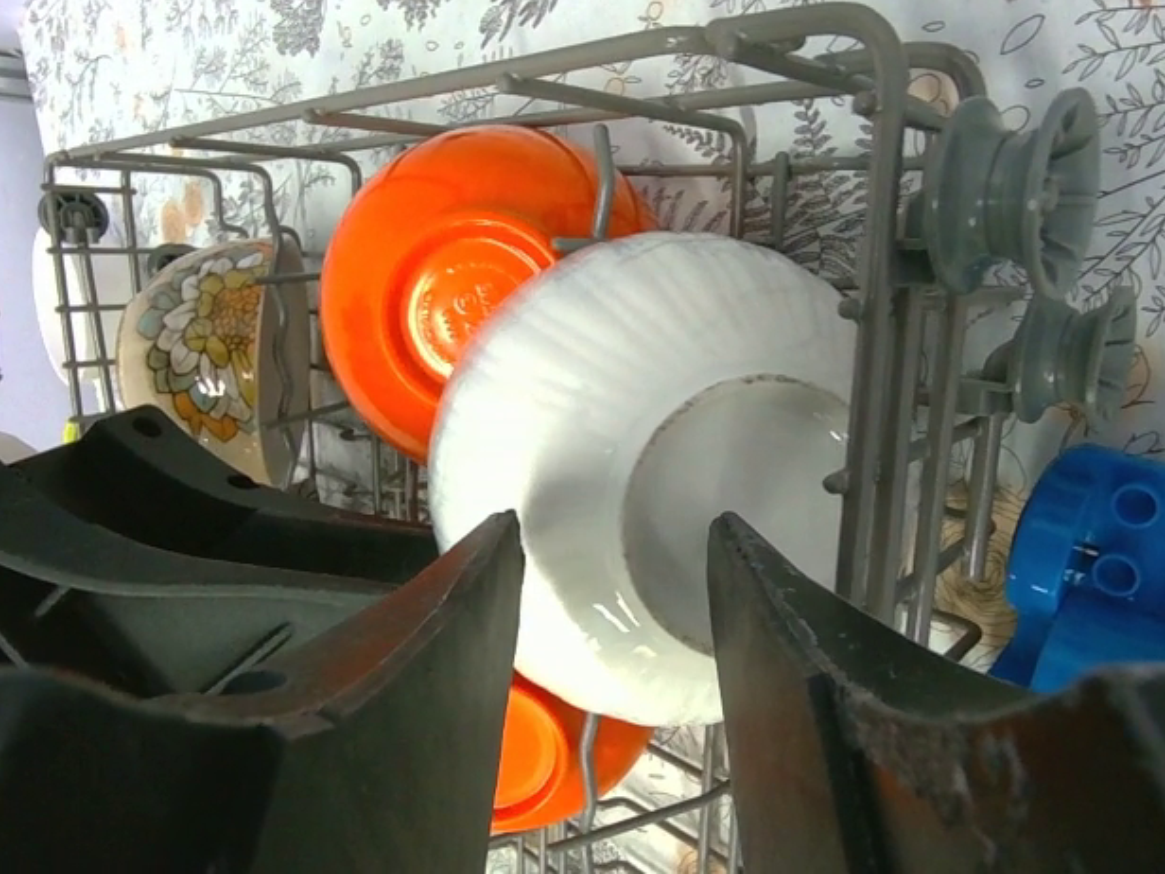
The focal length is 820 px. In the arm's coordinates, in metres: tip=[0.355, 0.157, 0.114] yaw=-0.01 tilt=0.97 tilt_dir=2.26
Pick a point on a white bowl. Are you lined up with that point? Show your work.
White bowl: pixel (645, 411)
Where the gripper would land if it went straight down: (640, 520)
Error right in the picture ≈ -0.003 m
Error up in the picture ≈ 0.020 m
Picture right, in the arm's axes = (cos(yaw), sin(yaw)) = (cos(-0.01), sin(-0.01)) = (1.000, -0.010)
Picture up, in the arm's axes = (-sin(yaw), cos(yaw)) = (0.010, 1.000)
Move = error right × picture right + error up × picture up = -0.003 × (1.000, -0.010) + 0.020 × (0.010, 1.000) = (-0.003, 0.020) m
New position = tip + move = (0.355, 0.157) + (-0.003, 0.020) = (0.352, 0.177) m
Length of the move = √((-0.003)² + 0.020²) = 0.02022 m
Lined up (within 0.02 m)? 0.02022 ≥ 0.02, so no
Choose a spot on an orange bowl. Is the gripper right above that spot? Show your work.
Orange bowl: pixel (456, 220)
Where the gripper would land if it went straight down: (640, 520)
Error right in the picture ≈ -0.086 m
Error up in the picture ≈ 0.060 m
Picture right, in the arm's axes = (cos(yaw), sin(yaw)) = (cos(-0.01), sin(-0.01)) = (1.000, -0.010)
Picture up, in the arm's axes = (-sin(yaw), cos(yaw)) = (0.010, 1.000)
Move = error right × picture right + error up × picture up = -0.086 × (1.000, -0.010) + 0.060 × (0.010, 1.000) = (-0.085, 0.061) m
New position = tip + move = (0.355, 0.157) + (-0.085, 0.061) = (0.270, 0.218) m
Length of the move = √((-0.085)² + 0.061²) = 0.105 m
Lined up (within 0.02 m)? 0.105 ≥ 0.02, so no
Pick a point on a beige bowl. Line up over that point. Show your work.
Beige bowl: pixel (210, 362)
Where the gripper would land if it went straight down: (640, 520)
Error right in the picture ≈ -0.253 m
Error up in the picture ≈ 0.010 m
Picture right, in the arm's axes = (cos(yaw), sin(yaw)) = (cos(-0.01), sin(-0.01)) = (1.000, -0.010)
Picture up, in the arm's axes = (-sin(yaw), cos(yaw)) = (0.010, 1.000)
Move = error right × picture right + error up × picture up = -0.253 × (1.000, -0.010) + 0.010 × (0.010, 1.000) = (-0.253, 0.013) m
New position = tip + move = (0.355, 0.157) + (-0.253, 0.013) = (0.102, 0.170) m
Length of the move = √((-0.253)² + 0.013²) = 0.253 m
Already lined up (within 0.02 m)? 0.253 ≥ 0.02, so no
